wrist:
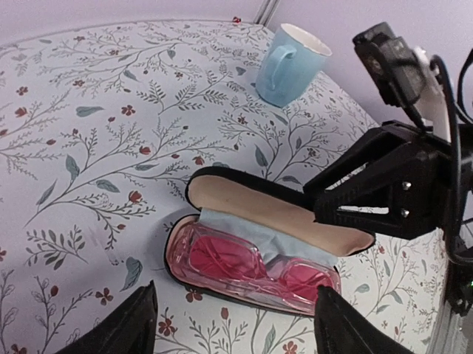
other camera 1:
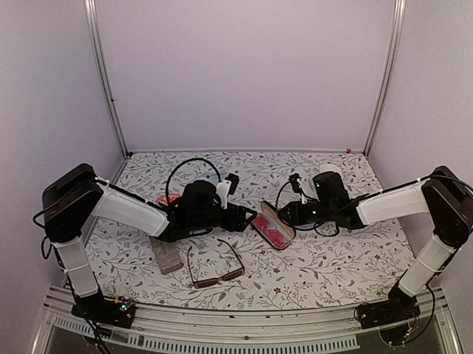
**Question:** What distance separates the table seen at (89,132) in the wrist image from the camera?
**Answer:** 8.7 inches.

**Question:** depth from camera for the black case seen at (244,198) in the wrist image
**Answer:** 6.9 inches.

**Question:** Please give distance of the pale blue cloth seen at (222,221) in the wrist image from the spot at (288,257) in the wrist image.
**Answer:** 2.5 inches.

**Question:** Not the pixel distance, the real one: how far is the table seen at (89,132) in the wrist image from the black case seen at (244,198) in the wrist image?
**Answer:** 6.7 inches.

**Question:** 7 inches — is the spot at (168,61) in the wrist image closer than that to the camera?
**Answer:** No.

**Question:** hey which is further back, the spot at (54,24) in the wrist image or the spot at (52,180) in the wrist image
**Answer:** The spot at (54,24) in the wrist image.

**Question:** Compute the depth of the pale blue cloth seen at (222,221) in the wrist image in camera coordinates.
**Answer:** 7.4 inches.

